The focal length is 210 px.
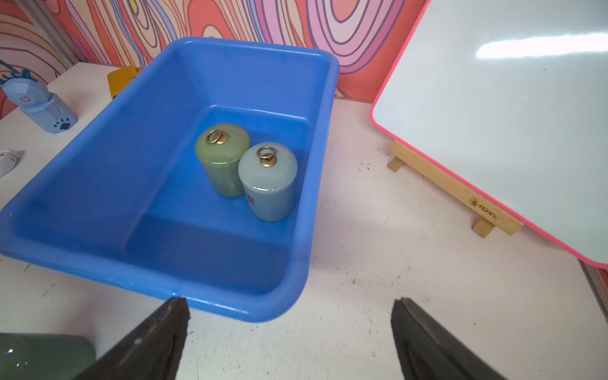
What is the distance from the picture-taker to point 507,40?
0.256 meters

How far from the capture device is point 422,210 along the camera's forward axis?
357mm

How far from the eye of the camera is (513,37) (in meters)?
0.253

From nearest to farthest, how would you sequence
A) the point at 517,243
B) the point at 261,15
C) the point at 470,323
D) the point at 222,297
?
the point at 222,297 → the point at 470,323 → the point at 517,243 → the point at 261,15

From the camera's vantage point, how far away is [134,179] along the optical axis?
1.102 feet

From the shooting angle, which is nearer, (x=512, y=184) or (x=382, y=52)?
(x=512, y=184)

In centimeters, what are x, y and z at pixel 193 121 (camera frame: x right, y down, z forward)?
(-21.4, -13.4, 45.1)

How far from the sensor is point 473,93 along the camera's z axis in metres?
0.286

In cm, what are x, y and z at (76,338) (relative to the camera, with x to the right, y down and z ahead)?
(-25.8, 16.4, 25.0)

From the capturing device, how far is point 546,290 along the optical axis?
0.294 metres

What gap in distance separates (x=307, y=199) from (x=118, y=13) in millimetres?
645

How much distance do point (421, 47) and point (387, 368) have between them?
398 mm

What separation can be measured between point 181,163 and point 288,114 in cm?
23.3

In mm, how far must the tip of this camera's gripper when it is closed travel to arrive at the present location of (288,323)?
204

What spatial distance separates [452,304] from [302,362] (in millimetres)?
209

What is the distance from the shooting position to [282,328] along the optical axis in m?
0.266

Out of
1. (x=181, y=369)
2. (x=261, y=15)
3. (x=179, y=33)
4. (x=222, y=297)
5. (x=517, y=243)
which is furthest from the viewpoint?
(x=179, y=33)

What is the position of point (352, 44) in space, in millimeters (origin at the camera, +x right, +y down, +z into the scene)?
(124, -290, 457)

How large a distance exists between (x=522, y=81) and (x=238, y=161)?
0.365 meters

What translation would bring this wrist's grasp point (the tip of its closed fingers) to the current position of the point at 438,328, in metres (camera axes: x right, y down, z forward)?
(0.050, -0.005, -0.021)

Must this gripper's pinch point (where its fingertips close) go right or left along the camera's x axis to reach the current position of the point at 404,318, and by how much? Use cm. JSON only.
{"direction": "right", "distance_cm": 4.5}

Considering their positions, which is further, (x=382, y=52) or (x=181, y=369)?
(x=382, y=52)

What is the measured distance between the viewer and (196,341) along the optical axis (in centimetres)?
25.7

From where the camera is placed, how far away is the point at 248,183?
0.274 m

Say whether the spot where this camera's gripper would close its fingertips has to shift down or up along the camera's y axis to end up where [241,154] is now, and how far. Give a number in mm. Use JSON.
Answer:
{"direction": "up", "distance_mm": 97}

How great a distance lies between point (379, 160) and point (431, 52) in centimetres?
17.2
